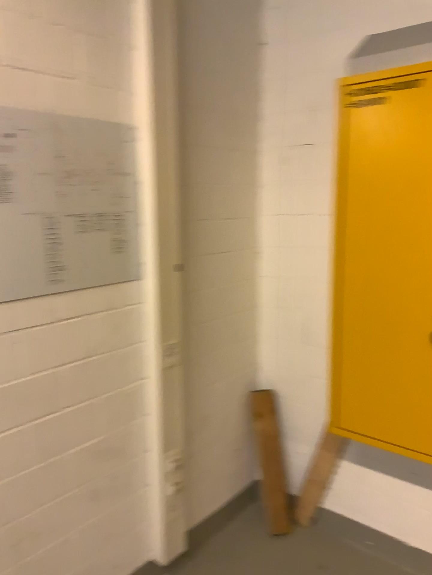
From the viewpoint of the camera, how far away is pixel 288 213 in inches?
84.7

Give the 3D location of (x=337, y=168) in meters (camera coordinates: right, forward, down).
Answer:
(0.42, 1.65, -0.39)

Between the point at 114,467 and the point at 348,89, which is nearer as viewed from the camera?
the point at 348,89

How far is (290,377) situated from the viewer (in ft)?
7.45

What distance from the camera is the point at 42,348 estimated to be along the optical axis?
5.01 ft

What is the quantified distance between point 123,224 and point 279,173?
2.62 feet

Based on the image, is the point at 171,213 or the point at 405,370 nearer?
the point at 405,370

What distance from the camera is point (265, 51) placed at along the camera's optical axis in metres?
2.11

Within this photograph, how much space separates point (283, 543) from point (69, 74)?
214 cm

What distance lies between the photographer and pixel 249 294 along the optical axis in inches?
92.4

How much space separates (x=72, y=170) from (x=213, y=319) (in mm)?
1000

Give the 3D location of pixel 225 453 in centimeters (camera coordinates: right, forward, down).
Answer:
(5, 243, 87)

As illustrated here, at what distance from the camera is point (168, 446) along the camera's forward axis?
6.74 ft

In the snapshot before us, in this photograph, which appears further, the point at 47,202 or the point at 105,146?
the point at 105,146

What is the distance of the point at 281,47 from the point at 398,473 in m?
1.87

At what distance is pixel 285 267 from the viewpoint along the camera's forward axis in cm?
220

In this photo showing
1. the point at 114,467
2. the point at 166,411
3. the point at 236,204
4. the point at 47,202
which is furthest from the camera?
the point at 236,204

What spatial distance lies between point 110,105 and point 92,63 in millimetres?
141

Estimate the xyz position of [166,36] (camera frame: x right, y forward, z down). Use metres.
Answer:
(-0.18, 1.82, -0.93)

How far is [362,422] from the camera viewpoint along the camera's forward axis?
5.65 ft

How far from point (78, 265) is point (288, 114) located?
3.71ft

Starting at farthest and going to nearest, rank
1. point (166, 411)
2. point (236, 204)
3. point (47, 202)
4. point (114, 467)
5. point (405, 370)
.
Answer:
point (236, 204) → point (166, 411) → point (114, 467) → point (405, 370) → point (47, 202)

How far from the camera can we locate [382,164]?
1.56m
